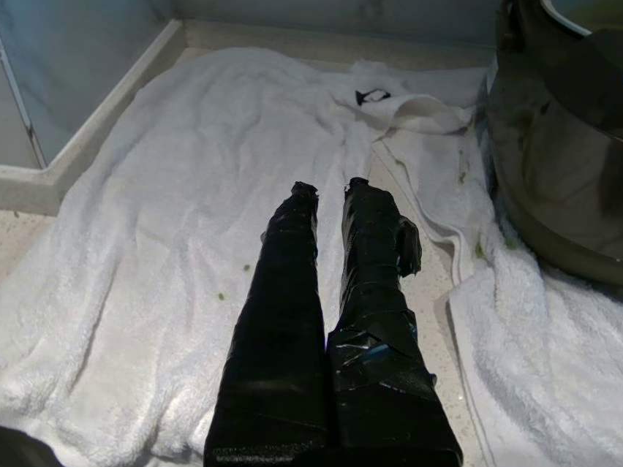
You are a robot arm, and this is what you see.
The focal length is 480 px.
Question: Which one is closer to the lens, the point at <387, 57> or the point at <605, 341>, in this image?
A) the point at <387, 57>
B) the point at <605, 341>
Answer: B)

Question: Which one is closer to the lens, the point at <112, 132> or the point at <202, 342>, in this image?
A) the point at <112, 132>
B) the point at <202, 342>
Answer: B)

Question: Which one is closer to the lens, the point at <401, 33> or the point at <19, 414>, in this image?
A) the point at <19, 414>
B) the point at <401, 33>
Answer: A)

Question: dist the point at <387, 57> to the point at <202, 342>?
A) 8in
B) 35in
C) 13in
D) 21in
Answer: D)

